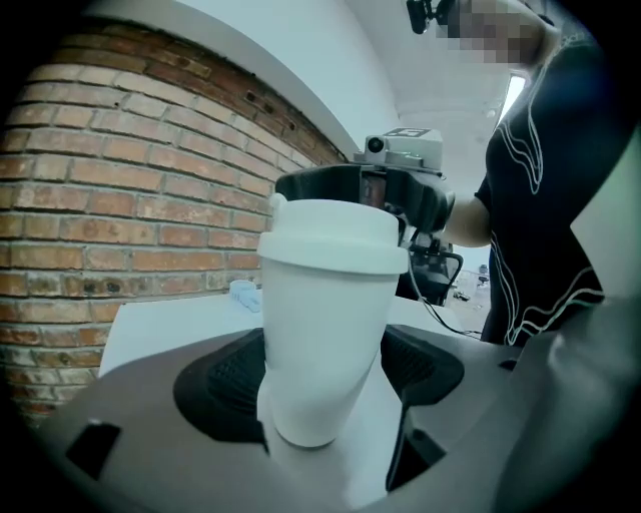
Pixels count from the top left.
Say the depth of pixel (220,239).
Roughly 36.3 cm from the viewpoint.

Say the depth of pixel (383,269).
Roughly 5.3 cm from the viewpoint.

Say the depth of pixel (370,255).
Roughly 5.0 cm from the viewpoint.

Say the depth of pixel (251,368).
Roughly 6.1 cm from the viewpoint.

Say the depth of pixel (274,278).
Roughly 6.0 cm from the viewpoint.

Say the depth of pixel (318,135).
Roughly 58.9 cm from the viewpoint.

